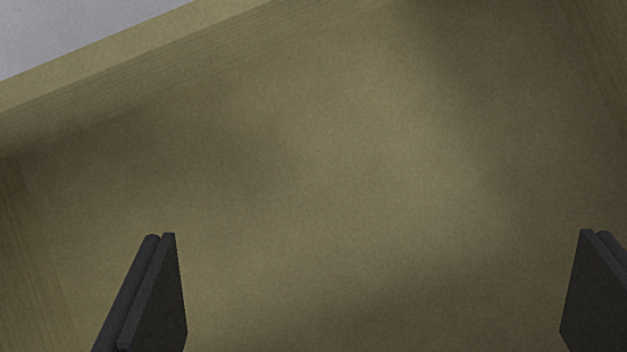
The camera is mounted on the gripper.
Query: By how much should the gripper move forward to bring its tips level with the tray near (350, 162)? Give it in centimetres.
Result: It's 5.7 cm.
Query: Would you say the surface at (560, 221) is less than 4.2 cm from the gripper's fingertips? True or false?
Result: False
